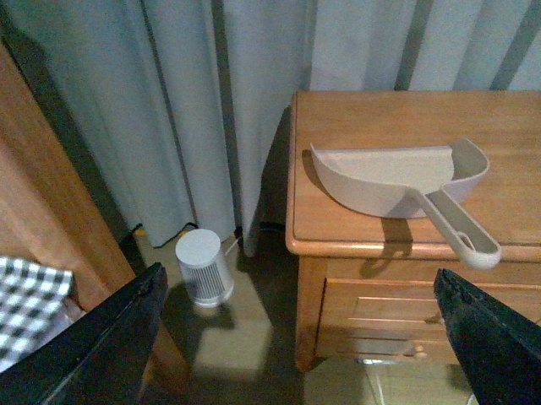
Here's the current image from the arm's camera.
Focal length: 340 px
(1) The small white cylindrical appliance vs the dustpan, which is nearer the lens?
Solution: dustpan
(2) How wide is the small white cylindrical appliance from the gripper's point of view? I need it in centimetres. Number only.
Solution: 10.8
(3) What's the real length of the small white cylindrical appliance, longest dimension? I need it in centimetres. Number only.
Solution: 21.6
